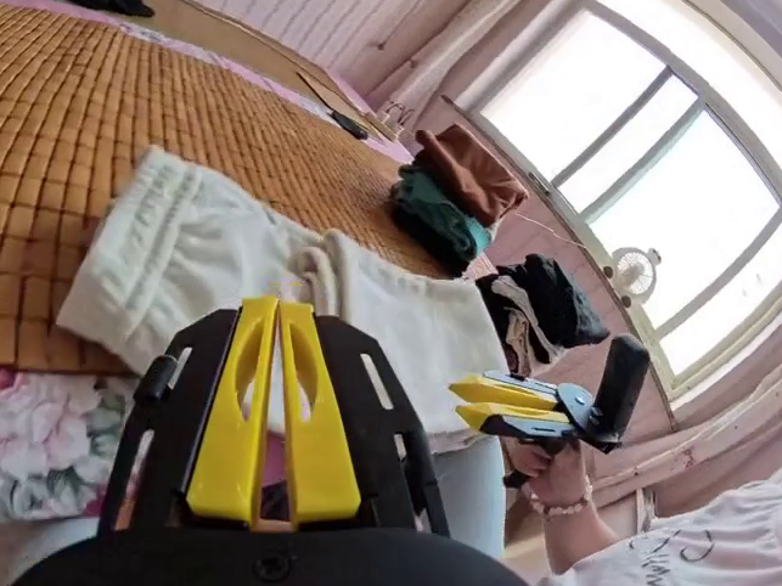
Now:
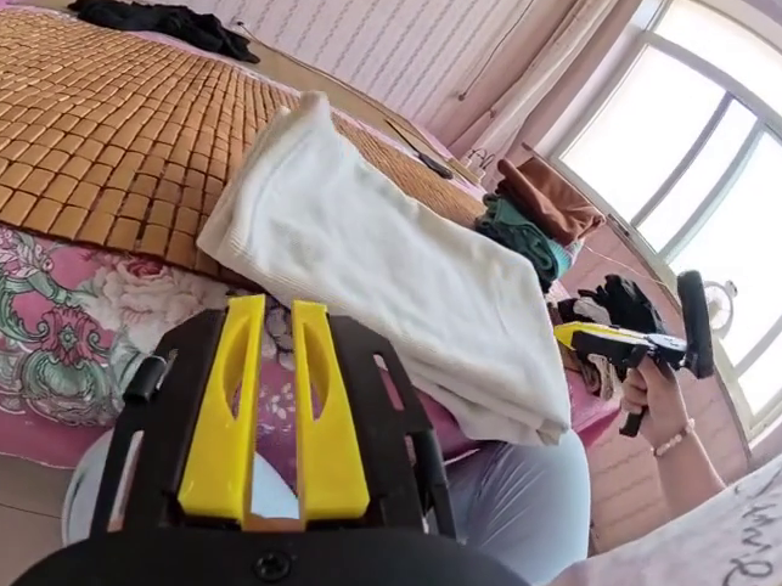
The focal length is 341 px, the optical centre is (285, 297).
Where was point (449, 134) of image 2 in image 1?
[366, 83]
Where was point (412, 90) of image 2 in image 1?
[329, 37]
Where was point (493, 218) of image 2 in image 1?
[409, 193]
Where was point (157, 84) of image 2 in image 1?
[15, 74]
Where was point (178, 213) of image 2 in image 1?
[25, 289]
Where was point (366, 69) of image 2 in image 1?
[279, 15]
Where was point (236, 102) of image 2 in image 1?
[113, 81]
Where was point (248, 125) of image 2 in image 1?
[124, 113]
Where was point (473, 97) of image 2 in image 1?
[394, 46]
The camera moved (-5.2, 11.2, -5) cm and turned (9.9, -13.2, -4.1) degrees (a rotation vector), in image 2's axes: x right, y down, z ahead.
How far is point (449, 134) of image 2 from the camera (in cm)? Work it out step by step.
Match in image 1: (366, 83)
Lens distortion: too large to triangulate
Depth by eye ≈ 228.1 cm
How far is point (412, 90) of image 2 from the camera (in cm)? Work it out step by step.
Match in image 1: (329, 37)
Lens distortion: too large to triangulate
Depth by eye ≈ 204.5 cm
